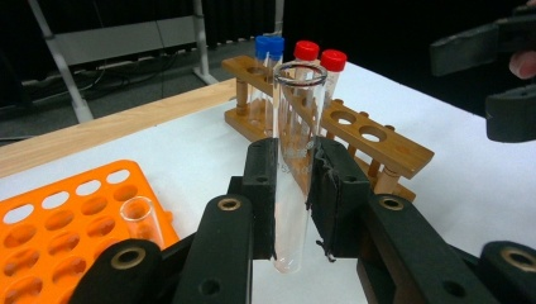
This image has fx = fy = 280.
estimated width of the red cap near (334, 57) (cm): 2.0
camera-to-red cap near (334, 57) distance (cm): 22.5
